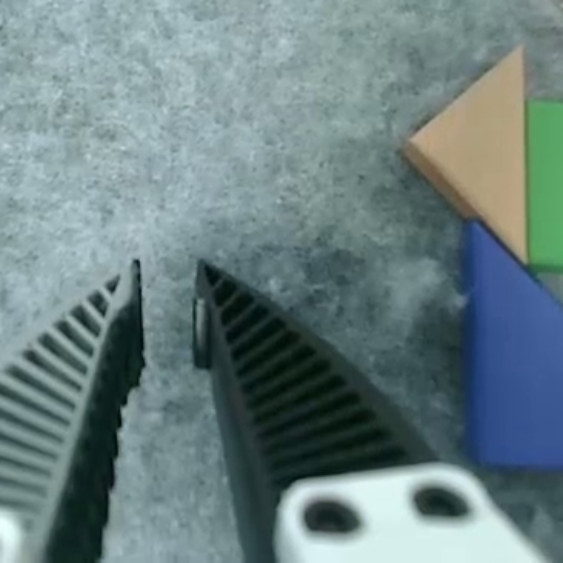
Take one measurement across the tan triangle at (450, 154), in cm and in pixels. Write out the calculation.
Physical size ≈ 2.4 cm
Endpoints: (405, 155), (525, 154)
Apparent size = √((525 - 405)² + (155 - 154)²) = 120 px
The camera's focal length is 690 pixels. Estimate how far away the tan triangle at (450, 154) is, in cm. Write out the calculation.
Distance from the camera = focal length × physical size / apparent size = 690 × 2.4 / 120 = 13.8 cm
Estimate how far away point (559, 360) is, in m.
0.14
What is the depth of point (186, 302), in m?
0.15
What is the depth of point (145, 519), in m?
0.14
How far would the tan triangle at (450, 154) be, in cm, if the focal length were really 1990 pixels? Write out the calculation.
Distance from the camera = focal length × physical size / apparent size = 1990 × 2.4 / 120 = 39.8 cm
